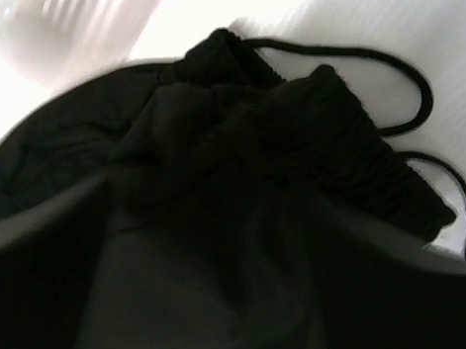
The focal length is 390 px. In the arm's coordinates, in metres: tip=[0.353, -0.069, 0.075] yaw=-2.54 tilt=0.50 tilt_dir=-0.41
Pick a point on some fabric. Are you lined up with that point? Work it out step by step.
Fabric: pixel (146, 228)
Going straight down, the gripper lands at: (202, 183)
Gap right in the picture ≈ -0.021 m
Gap up in the picture ≈ -0.020 m
Picture right, in the arm's axes = (cos(yaw), sin(yaw)) = (cos(-2.54), sin(-2.54)) = (-0.824, -0.566)
Picture up, in the arm's axes = (-sin(yaw), cos(yaw)) = (0.566, -0.824)
Move = gap right × picture right + gap up × picture up = -0.021 × (-0.824, -0.566) + (-0.020) × (0.566, -0.824) = (0.006, 0.028) m
Goal = tip + move = (0.353, -0.069) + (0.006, 0.028) = (0.359, -0.041) m
Length of the move = √(0.006² + 0.028²) = 0.029 m
Lined up (within 0.02 m)? 0.029 ≥ 0.02, so no
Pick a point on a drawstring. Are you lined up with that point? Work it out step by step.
Drawstring: pixel (321, 50)
Going straight down, the gripper lands at: (202, 183)
Gap right in the picture ≈ 0.037 m
Gap up in the picture ≈ 0.039 m
Picture right, in the arm's axes = (cos(yaw), sin(yaw)) = (cos(-2.54), sin(-2.54)) = (-0.824, -0.566)
Picture up, in the arm's axes = (-sin(yaw), cos(yaw)) = (0.566, -0.824)
Move = gap right × picture right + gap up × picture up = 0.037 × (-0.824, -0.566) + 0.039 × (0.566, -0.824) = (-0.008, -0.053) m
Goal = tip + move = (0.353, -0.069) + (-0.008, -0.053) = (0.345, -0.122) m
Length of the move = √((-0.008)² + (-0.053)²) = 0.054 m
Lined up (within 0.02 m)? 0.054 ≥ 0.02, so no
